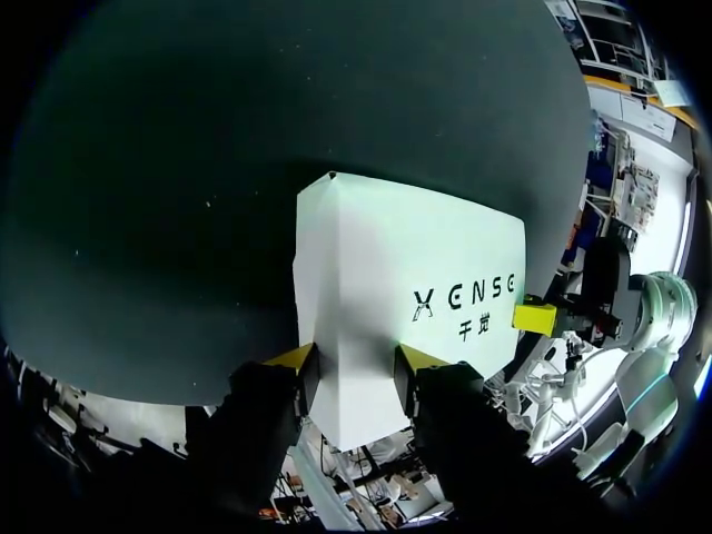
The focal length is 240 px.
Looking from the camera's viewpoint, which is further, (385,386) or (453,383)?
(385,386)

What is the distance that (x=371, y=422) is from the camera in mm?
110

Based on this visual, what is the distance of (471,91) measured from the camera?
0.448 feet

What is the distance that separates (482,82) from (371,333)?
213 millimetres

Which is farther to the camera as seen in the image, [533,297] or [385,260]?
[533,297]

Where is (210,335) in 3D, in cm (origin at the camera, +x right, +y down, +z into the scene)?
(-10.0, 5.1, 13.2)

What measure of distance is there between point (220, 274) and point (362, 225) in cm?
8.9

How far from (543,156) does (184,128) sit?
37.7 cm

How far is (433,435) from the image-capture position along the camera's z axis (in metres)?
0.051

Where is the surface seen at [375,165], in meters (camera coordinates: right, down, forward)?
(0.011, -0.058, 0.134)

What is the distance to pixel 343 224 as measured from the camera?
3.46 inches

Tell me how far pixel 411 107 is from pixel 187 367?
24.5 cm

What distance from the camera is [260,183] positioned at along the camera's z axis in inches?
4.34

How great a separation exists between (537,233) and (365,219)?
35.1cm

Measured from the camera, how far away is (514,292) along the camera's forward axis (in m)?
0.177

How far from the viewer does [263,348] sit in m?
0.156

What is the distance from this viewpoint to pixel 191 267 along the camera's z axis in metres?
0.109

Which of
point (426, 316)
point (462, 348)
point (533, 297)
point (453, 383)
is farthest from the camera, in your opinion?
point (533, 297)

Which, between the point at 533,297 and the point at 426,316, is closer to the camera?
the point at 426,316

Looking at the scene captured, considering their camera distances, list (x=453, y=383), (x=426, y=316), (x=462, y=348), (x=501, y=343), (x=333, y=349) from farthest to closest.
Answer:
(x=501, y=343) > (x=462, y=348) > (x=426, y=316) > (x=333, y=349) > (x=453, y=383)

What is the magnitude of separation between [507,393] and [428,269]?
1969mm

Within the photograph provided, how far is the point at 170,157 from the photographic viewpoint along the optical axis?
0.265 ft

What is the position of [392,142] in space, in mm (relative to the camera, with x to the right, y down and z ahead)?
(21, -73, 132)
